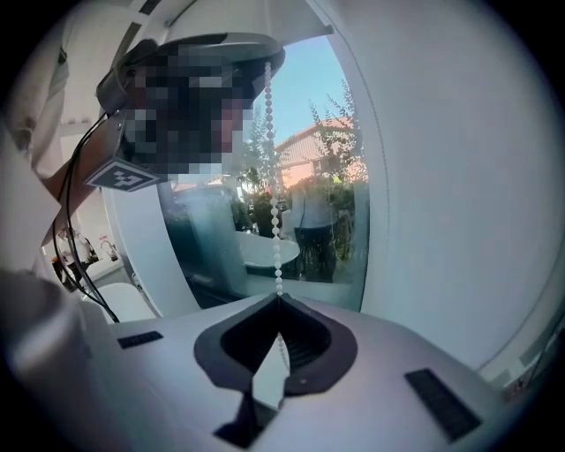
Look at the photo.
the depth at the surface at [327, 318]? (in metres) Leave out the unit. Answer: 0.065
